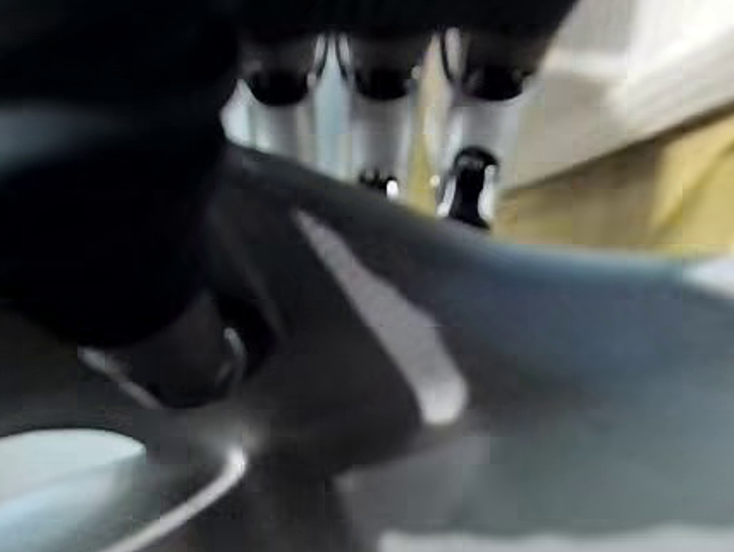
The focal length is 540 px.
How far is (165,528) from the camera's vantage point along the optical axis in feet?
0.35

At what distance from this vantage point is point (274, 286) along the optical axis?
11.1cm

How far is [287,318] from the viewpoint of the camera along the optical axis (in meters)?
0.11

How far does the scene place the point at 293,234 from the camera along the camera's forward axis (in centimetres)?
10.6

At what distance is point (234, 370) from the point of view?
105 millimetres

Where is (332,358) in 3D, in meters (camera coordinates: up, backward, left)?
(-0.018, -0.119, 0.008)

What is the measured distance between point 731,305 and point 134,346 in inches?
5.19

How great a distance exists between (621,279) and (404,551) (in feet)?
0.24

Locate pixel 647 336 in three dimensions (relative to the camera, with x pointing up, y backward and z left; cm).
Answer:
(-1.4, -12.8, -6.3)

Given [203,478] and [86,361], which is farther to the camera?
[203,478]

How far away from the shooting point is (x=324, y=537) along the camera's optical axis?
0.11 metres

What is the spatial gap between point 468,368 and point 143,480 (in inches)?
3.17

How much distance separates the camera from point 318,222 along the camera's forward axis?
0.348 ft

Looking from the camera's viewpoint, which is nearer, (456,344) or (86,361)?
(86,361)

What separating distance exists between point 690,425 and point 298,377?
83mm

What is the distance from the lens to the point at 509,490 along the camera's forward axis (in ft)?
0.36

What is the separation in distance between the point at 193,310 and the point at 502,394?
7.6 centimetres

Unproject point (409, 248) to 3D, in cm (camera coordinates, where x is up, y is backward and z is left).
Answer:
(0.6, -11.2, -0.9)

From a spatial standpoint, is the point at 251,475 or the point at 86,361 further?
the point at 251,475

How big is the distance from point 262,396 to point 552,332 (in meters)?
0.07

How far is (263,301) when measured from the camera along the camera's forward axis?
0.11 meters
